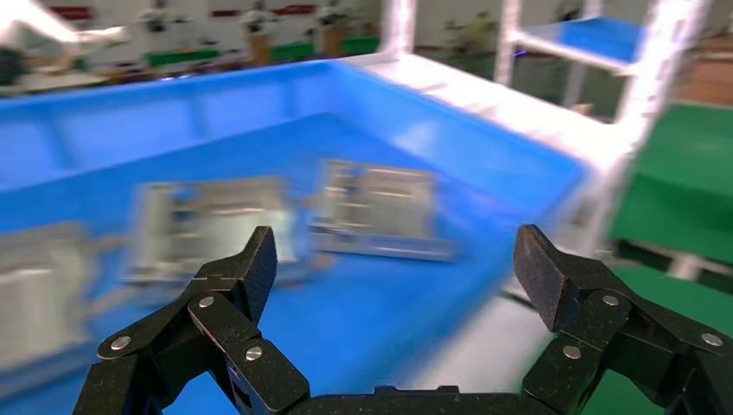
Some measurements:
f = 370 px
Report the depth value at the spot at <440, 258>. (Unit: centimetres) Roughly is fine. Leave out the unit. 29
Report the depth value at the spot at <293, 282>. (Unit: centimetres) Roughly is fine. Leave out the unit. 26
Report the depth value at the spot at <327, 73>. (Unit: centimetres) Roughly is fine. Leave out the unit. 46
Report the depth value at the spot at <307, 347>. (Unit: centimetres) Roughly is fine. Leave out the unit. 22
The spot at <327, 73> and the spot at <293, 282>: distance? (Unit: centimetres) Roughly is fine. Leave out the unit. 29
